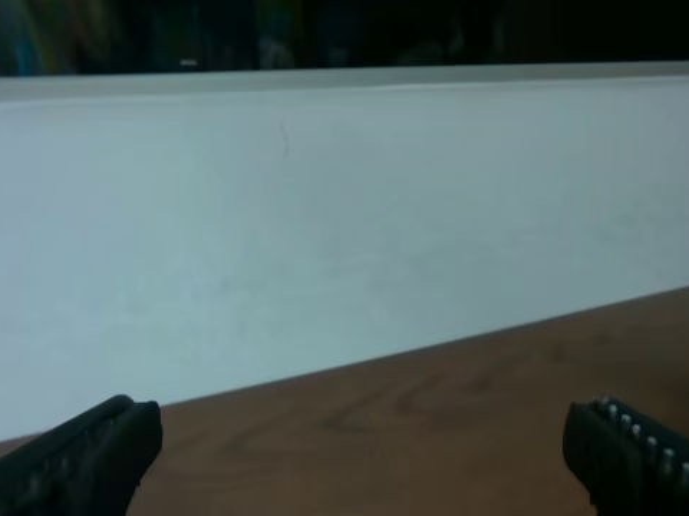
camera to the surface at x=65, y=457 longer than camera to the surface at x=104, y=334?
Answer: No.
Does the gap between the lens and the surface at x=596, y=255 exceed 50 centimeters?
Answer: Yes.
How far is it from the surface at x=183, y=105 over to the surface at x=207, y=202? Reply in plain English.
Answer: The surface at x=183, y=105 and the surface at x=207, y=202 sit about 10 centimeters from each other.
